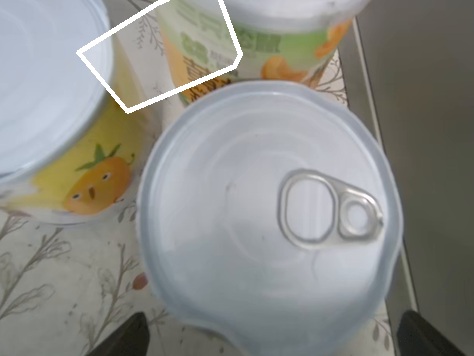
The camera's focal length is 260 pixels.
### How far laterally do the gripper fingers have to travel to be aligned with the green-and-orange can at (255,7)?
3 millimetres to the left

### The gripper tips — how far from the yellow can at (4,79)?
107 millimetres

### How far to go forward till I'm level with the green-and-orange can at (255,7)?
13 millimetres

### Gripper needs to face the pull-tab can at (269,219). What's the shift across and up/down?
0 millimetres to the left / 45 millimetres up

